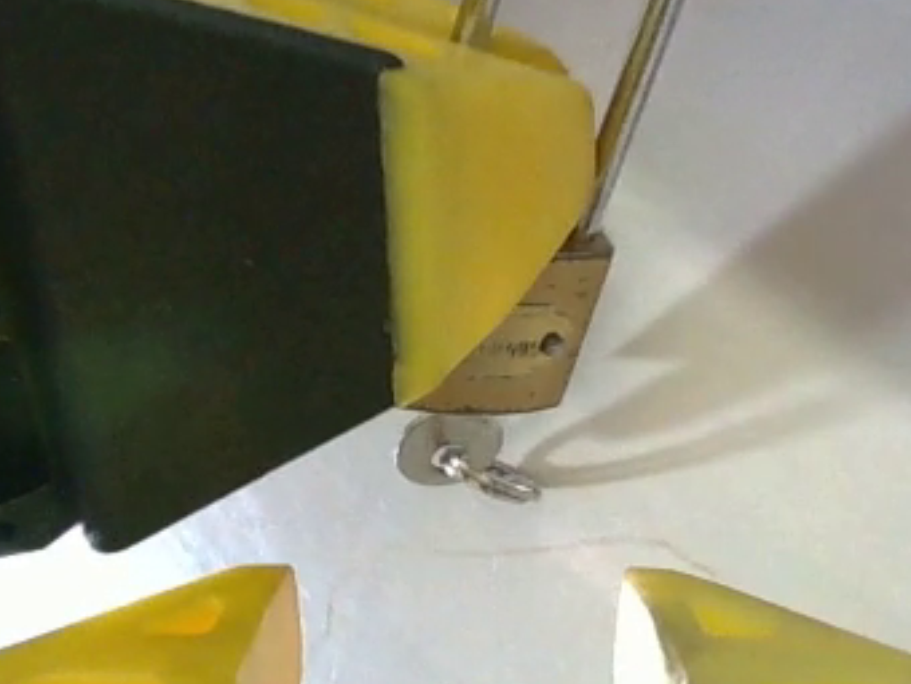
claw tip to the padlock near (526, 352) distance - 5 cm
